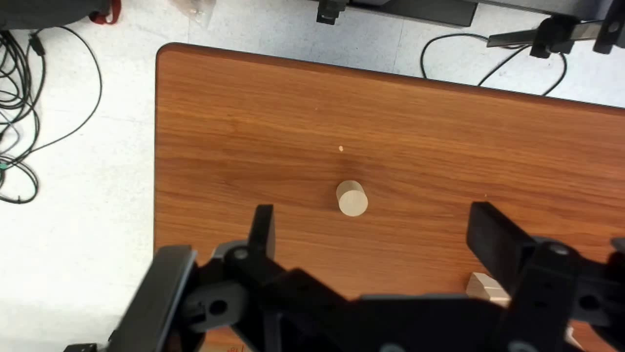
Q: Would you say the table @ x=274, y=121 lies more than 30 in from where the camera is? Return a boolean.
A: false
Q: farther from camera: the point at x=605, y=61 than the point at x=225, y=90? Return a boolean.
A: true
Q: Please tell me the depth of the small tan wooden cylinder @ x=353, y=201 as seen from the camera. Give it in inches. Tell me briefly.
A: Measured from the camera, the small tan wooden cylinder @ x=353, y=201 is 14.2 in away.
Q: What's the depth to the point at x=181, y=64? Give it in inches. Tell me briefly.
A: Seen from the camera, the point at x=181, y=64 lies at a depth of 14.0 in.
